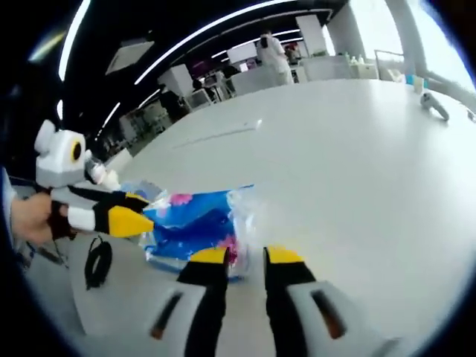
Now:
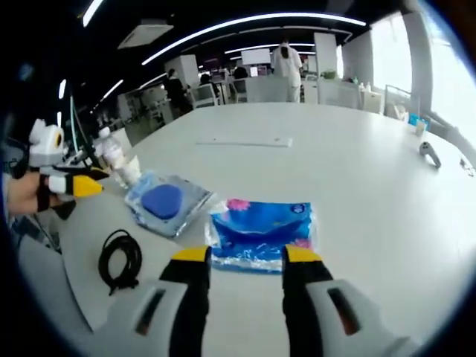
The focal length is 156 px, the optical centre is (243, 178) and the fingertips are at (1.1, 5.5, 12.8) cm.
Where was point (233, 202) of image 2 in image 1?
[175, 197]
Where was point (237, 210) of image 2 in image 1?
[177, 205]
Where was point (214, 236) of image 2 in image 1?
[149, 234]
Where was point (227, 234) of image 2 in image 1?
[161, 231]
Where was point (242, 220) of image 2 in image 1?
[177, 215]
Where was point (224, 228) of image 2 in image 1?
[157, 224]
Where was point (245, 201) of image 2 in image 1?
[188, 194]
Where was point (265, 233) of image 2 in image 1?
[184, 226]
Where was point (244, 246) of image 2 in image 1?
[175, 242]
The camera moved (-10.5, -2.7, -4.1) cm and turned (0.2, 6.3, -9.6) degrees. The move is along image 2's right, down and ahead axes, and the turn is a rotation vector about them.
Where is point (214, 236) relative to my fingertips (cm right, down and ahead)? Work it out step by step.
In image 1: (149, 234)
Lens distortion: too large to triangulate
Estimated depth ≈ 18.6 cm
Right of the camera ≈ -3.7 cm
Down from the camera ≈ 7.4 cm
From the fingertips = (right, down, depth) - fingertips = (-3.7, 7.4, 18.6) - (1.1, 5.5, 12.8) = (-4.8, 1.9, 5.8) cm
Would closing now pinch that exact spot? no
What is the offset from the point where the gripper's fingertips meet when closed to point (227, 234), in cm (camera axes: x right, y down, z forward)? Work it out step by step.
In image 1: (161, 231)
Lens distortion: too large to triangulate
Estimated depth ≈ 18.8 cm
Right of the camera ≈ -2.0 cm
Down from the camera ≈ 7.1 cm
From the fingertips = (right, down, depth) - fingertips = (-2.0, 7.1, 18.8) - (1.1, 5.5, 12.8) = (-3.1, 1.6, 6.0) cm
Would closing now pinch that exact spot? no
